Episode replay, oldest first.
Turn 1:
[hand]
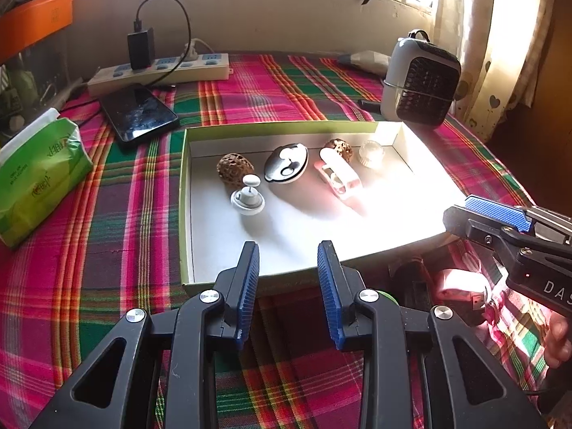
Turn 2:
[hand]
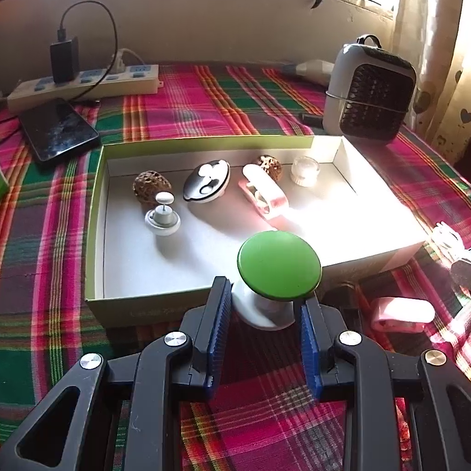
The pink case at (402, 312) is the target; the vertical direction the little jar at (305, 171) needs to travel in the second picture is down.
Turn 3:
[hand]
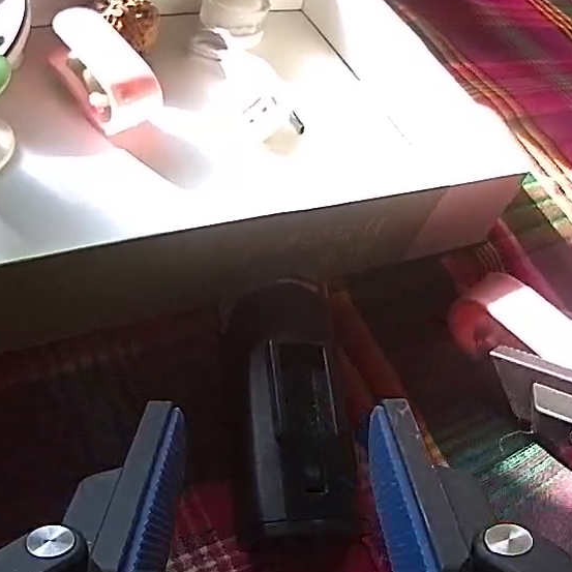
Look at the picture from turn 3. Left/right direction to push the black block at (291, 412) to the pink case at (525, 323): right.
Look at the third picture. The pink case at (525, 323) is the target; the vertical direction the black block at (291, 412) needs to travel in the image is up.
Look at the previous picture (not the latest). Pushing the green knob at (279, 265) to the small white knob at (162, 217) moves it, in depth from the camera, farther
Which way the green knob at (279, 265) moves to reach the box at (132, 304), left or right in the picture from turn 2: left.
